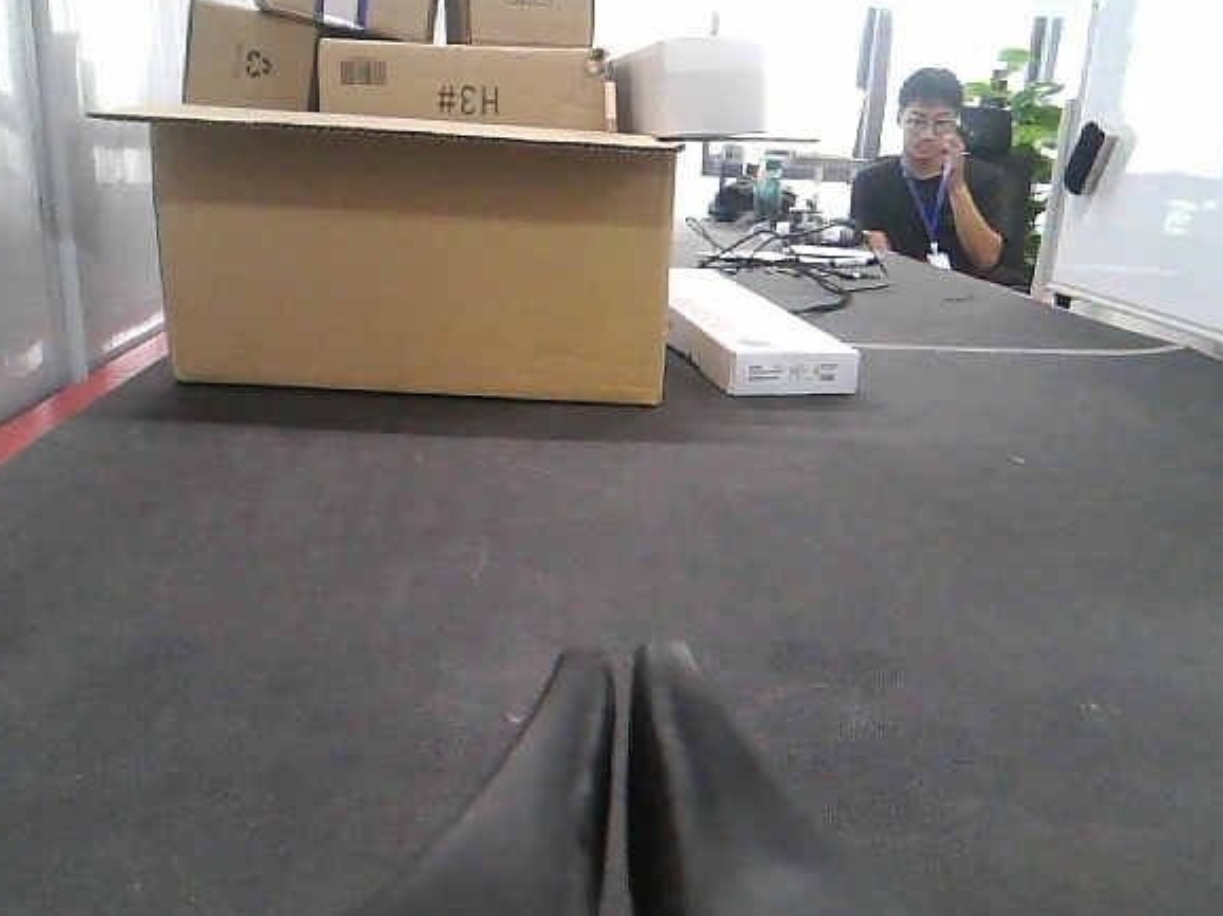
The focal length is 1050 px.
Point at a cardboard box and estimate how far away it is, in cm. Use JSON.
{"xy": [343, 252], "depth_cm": 93.0}
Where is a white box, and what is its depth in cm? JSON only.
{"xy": [701, 83], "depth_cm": 84.3}
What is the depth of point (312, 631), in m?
0.534
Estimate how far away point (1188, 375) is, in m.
1.255
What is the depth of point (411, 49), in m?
0.948
